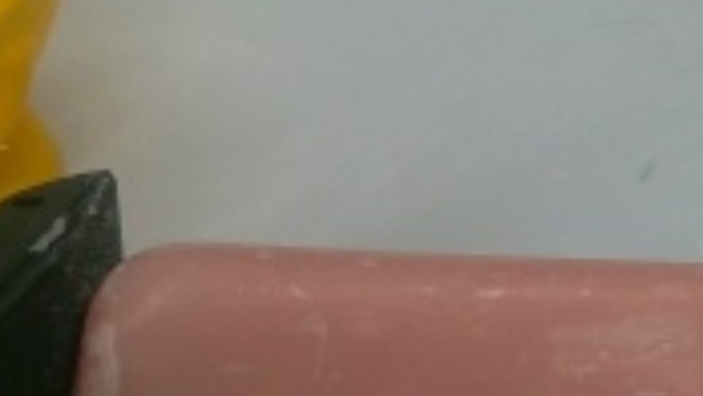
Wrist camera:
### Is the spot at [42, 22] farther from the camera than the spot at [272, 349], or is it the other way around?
The spot at [42, 22].

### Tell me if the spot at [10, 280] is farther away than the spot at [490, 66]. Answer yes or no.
No.

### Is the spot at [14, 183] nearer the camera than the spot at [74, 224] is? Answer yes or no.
No.

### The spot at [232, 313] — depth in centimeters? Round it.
8 cm.

